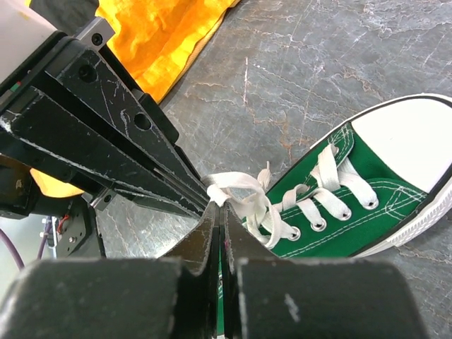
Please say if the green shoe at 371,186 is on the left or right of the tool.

Right

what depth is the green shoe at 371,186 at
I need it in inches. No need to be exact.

7 inches

